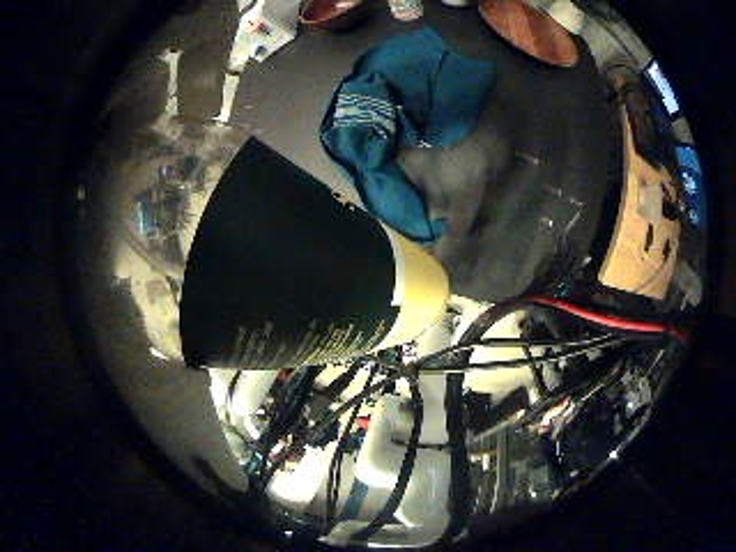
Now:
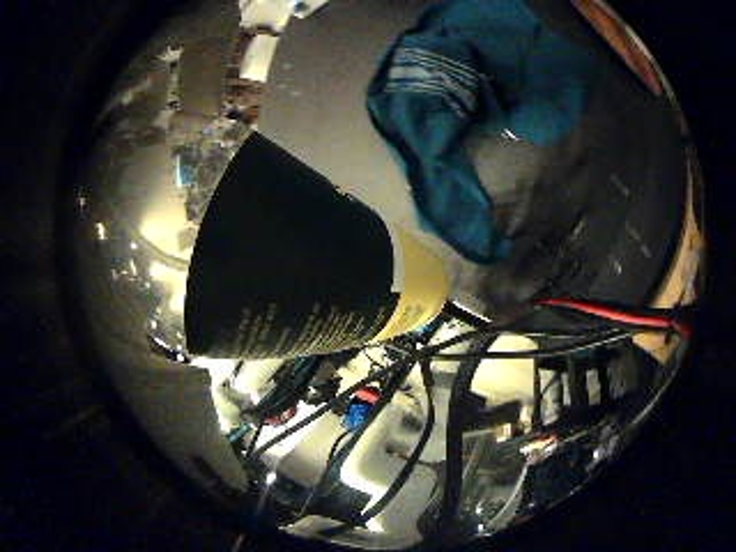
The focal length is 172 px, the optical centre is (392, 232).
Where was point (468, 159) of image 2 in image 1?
[399, 167]
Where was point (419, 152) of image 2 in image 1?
[362, 169]
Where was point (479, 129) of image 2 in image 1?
[403, 144]
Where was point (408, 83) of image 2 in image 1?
[348, 120]
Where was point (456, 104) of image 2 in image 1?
[382, 131]
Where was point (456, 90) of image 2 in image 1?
[381, 121]
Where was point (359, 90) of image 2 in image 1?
[313, 127]
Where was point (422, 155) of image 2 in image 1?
[364, 170]
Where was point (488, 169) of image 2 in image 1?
[414, 171]
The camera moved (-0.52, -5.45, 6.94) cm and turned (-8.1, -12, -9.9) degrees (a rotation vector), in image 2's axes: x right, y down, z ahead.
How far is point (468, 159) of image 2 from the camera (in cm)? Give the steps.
In image 1: (399, 167)
Lens distortion: too large to triangulate
Estimated depth ≈ 21.1 cm
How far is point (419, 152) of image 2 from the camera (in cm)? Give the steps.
In image 1: (362, 169)
Lens distortion: small
With the camera's turn undone = (362, 169) rotated by (8.1, 12, 9.9) degrees = (412, 139)
Disparity in y = 139 − 152 = -13 px
Pixels from centre = 139 − 232 = -93 px
Depth = (focal length × move down − pixels from centre × move ahead) ÷ disparity = (172 × (-5.45) − (-93) × 6.94) ÷ (-13) = (-937.4 − (-645.42)) ÷ (-13) = -291.98 ÷ (-13) = 22.5 cm
